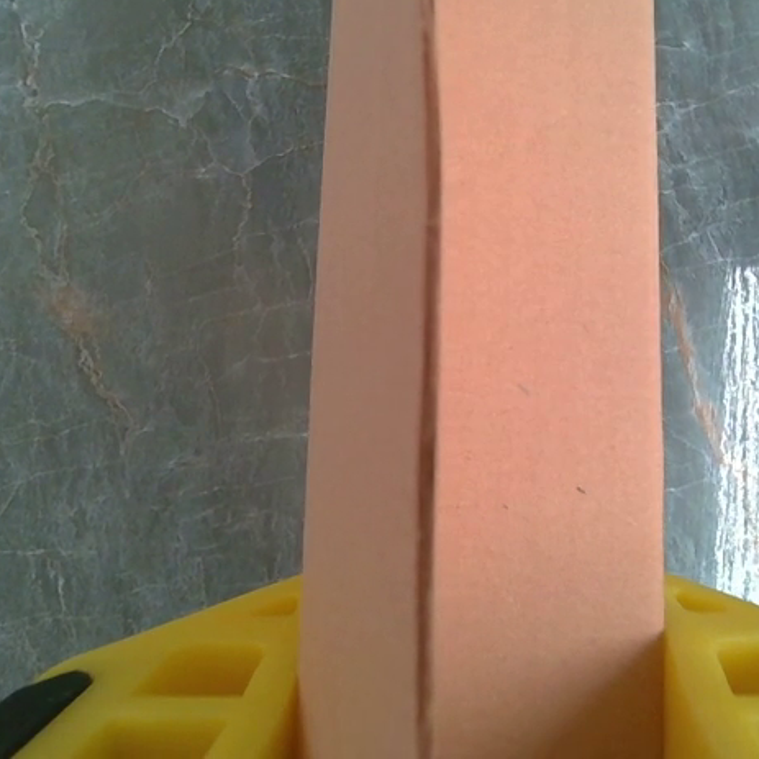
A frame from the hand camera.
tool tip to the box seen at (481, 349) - 4.8 cm
